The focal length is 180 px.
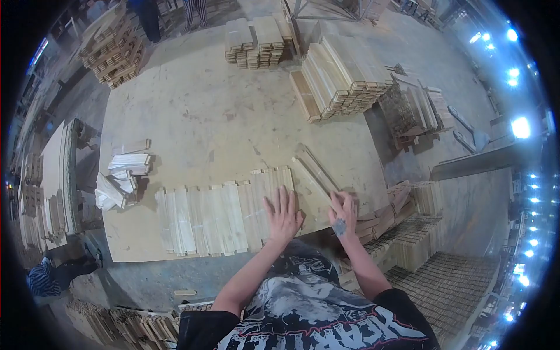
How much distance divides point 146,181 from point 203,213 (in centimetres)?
27.6

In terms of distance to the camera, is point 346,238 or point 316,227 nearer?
point 346,238

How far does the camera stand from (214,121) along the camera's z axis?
0.61m

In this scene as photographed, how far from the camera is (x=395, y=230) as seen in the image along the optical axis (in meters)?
1.33

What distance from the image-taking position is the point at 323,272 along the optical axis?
496 millimetres

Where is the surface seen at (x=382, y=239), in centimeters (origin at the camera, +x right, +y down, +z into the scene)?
(87.5, 51.5, 127.7)

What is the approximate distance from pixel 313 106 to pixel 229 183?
407mm

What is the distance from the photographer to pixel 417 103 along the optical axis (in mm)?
1162

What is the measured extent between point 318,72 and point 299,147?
0.910 ft

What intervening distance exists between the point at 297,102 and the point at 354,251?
0.57 metres

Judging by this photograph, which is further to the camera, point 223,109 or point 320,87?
point 223,109

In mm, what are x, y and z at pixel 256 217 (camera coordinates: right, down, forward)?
(-75, 126, 572)

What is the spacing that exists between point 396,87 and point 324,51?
1358mm

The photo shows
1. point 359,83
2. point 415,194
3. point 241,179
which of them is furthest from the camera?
point 415,194

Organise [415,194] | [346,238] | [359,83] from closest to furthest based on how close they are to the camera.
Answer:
[359,83] → [346,238] → [415,194]

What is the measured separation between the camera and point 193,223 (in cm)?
54.7

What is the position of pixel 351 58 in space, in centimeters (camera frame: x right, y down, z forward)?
(23.1, -38.2, 44.0)

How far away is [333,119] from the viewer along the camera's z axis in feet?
2.17

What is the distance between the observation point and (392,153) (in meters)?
1.60

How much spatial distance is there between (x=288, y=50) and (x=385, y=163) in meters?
1.50

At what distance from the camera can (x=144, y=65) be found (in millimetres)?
582

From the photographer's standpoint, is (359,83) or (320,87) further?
(320,87)

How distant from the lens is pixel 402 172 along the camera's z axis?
1.63 m
